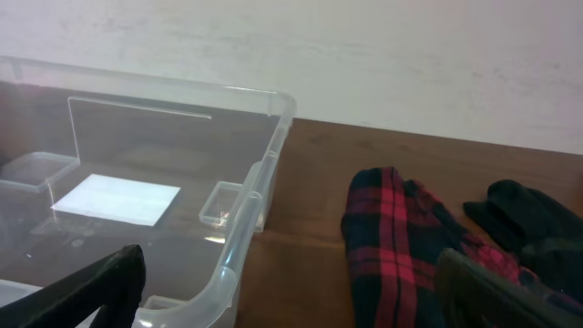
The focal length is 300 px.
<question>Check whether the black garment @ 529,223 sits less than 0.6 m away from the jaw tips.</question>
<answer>Yes.</answer>
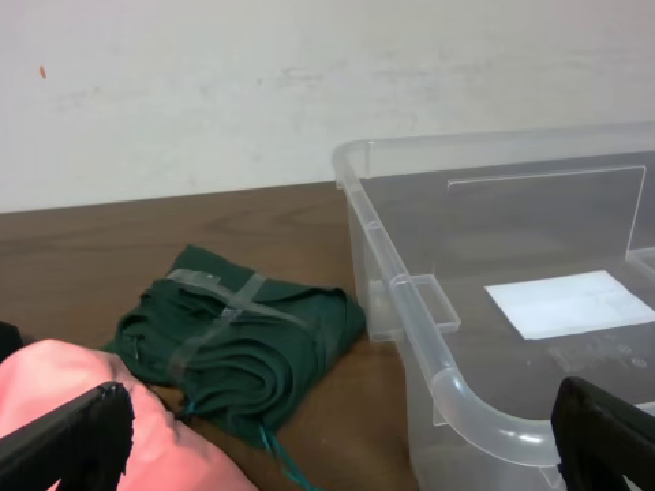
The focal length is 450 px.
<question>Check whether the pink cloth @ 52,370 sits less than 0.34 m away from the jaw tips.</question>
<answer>Yes.</answer>
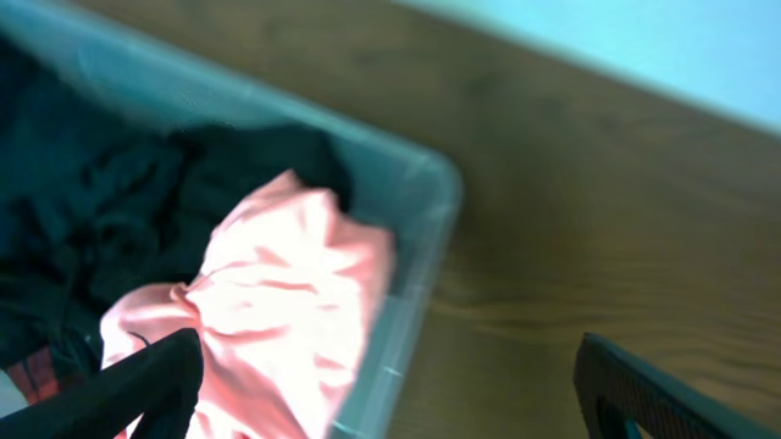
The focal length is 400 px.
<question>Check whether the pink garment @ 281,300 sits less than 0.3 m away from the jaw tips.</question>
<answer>Yes.</answer>
